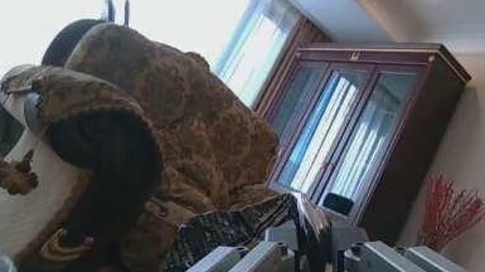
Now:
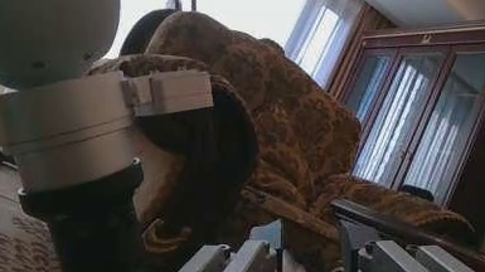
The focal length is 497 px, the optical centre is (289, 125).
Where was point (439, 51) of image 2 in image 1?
[365, 68]
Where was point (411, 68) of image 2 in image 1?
[339, 82]
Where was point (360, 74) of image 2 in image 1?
[293, 84]
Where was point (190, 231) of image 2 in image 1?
[93, 240]
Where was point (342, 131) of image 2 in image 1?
[259, 144]
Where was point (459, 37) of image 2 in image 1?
[384, 56]
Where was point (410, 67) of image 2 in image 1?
[338, 81]
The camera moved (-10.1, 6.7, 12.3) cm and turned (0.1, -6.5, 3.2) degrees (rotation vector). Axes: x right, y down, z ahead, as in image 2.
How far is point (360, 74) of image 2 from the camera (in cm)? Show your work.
Same point in image 1: (293, 84)
Lens distortion: small
With the camera's turn undone = (293, 84) rotated by (-0.1, 6.5, -3.2) degrees = (347, 83)
Disparity in x = 347 - 360 = -13 px
Pixels from centre = 347 - 289 = 58 px
Depth = (focal length * move right - pixels from centre * move ahead) / disparity = (497 * (-10.1) - 58 * 12.3) / (-13) = (-5019.7 - 713.4) / (-13) = -5733.1 / (-13) = 441.0 cm
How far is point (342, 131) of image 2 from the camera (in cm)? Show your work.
Same point in image 1: (259, 144)
Lens distortion: small
With the camera's turn undone = (259, 144) rotated by (-0.1, 6.5, -3.2) degrees = (317, 145)
Disparity in x = 317 - 342 = -25 px
Pixels from centre = 317 - 289 = 28 px
Depth = (focal length * move right - pixels from centre * move ahead) / disparity = (497 * (-10.1) - 28 * 12.3) / (-25) = (-5019.7 - 344.4) / (-25) = -5364.1 / (-25) = 214.6 cm
